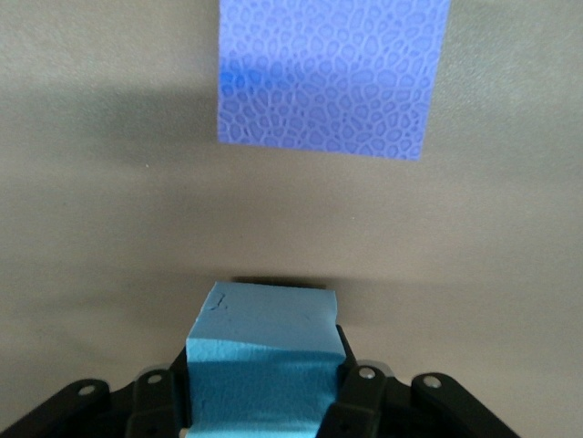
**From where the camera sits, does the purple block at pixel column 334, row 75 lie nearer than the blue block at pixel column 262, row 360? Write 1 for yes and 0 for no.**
1

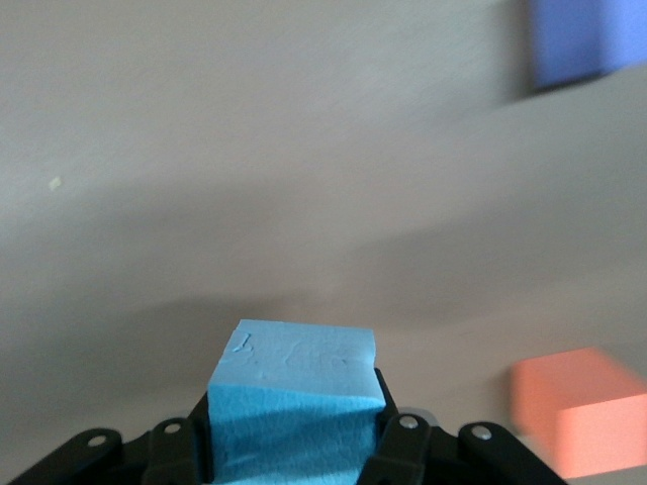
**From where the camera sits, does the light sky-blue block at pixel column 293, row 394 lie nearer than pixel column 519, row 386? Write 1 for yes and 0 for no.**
1

